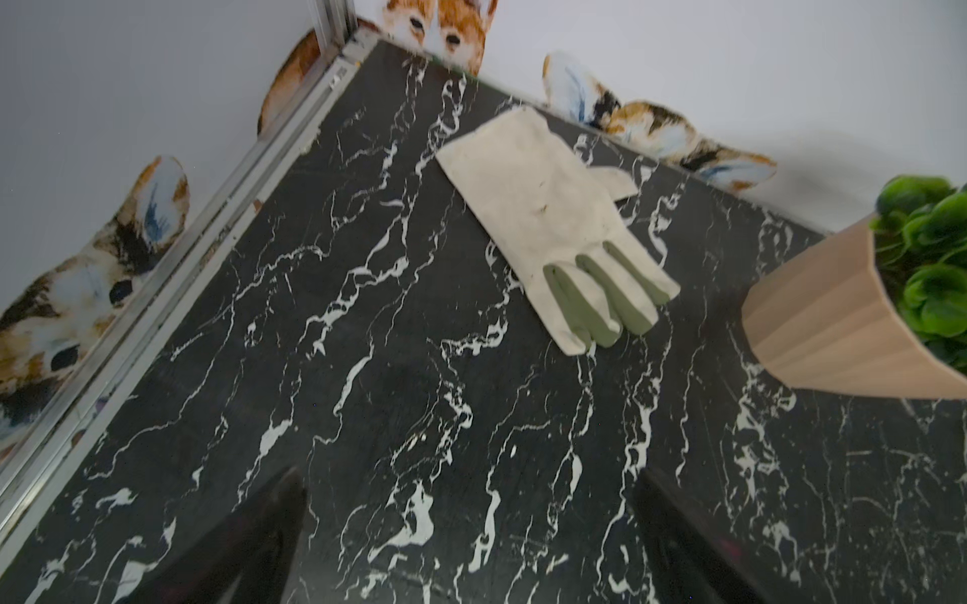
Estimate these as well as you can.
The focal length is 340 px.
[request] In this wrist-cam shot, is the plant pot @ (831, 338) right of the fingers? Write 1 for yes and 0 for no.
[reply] 1
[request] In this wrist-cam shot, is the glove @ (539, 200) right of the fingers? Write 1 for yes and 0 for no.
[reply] 1
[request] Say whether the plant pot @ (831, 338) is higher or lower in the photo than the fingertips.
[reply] The plant pot @ (831, 338) is higher in the photo.
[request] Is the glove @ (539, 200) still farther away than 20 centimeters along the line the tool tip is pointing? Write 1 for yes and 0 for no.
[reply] 1
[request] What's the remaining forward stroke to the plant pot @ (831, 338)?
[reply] That'd be 0.154 meters.
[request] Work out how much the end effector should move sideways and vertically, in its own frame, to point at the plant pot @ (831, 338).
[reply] Go 0.274 meters to the right and 0.056 meters down.
